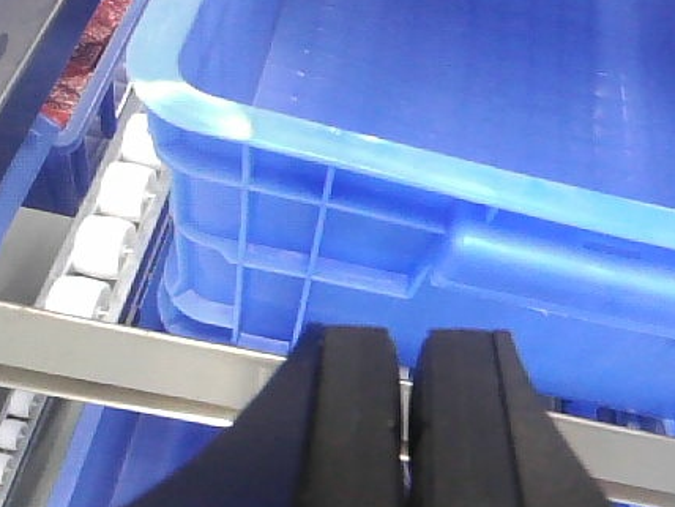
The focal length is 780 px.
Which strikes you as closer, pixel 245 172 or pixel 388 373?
pixel 388 373

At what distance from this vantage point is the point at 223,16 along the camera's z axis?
29.1 cm

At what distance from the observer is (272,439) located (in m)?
0.091

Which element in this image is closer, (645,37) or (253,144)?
(253,144)

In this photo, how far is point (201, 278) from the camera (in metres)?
0.325

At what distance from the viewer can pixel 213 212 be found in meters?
0.278

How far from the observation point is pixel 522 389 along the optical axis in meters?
0.104

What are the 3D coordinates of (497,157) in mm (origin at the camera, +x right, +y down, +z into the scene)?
(92, -55, 441)

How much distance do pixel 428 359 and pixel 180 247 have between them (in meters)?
0.210

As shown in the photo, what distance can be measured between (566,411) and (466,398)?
27.7 centimetres

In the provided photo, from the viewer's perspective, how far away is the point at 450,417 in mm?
98

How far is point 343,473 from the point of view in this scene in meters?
0.088

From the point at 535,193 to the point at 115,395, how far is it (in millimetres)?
254

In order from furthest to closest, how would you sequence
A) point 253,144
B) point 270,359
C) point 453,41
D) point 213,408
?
point 453,41, point 213,408, point 270,359, point 253,144

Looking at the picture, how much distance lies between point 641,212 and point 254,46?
0.232 metres

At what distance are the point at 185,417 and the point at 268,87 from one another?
0.602 ft

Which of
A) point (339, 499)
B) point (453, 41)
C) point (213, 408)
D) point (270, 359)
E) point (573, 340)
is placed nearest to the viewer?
point (339, 499)

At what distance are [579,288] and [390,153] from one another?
0.076m

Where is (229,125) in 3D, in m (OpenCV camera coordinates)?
(-0.031, -0.037, 0.225)

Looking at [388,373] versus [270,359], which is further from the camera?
[270,359]

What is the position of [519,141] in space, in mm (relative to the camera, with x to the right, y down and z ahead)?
(107, -66, 450)

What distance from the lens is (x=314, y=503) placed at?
0.084m

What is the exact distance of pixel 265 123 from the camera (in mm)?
228
